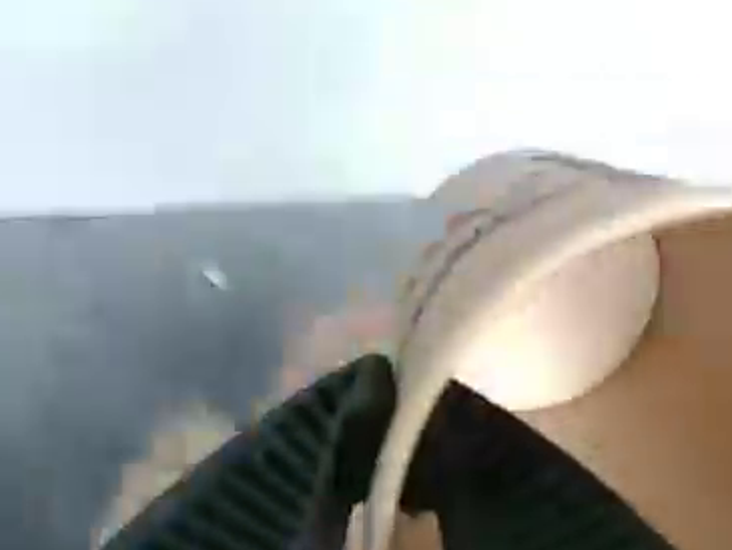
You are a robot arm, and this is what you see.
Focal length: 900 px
<question>Is pixel [307, 300] less than 61 cm away from where the picture was taken? Reply YES or NO.</question>
<answer>YES</answer>
<question>distance from camera to pixel [412, 113]? Answer in a sentence.</question>
<answer>Its depth is about 44.4 cm.</answer>
<question>Is pixel [245, 364] less than 30 cm from the camera? Reply YES or NO.</question>
<answer>NO</answer>
<question>From pixel [412, 113], how far is pixel [307, 300]? Answer in a sentence.</question>
<answer>They're about 10.5 cm apart.</answer>
<question>Judge whether pixel [107, 223] lies more than 100 cm away from the camera. Reply YES or NO.</question>
<answer>NO</answer>
<question>Estimate the distance from the camera to pixel [229, 282]. Tell me briefly.</question>
<answer>Around 45.9 cm.</answer>
<question>Work out how far pixel [273, 103] is from pixel [229, 282]. Tell me briefly.</question>
<answer>Just about 9.1 cm.</answer>
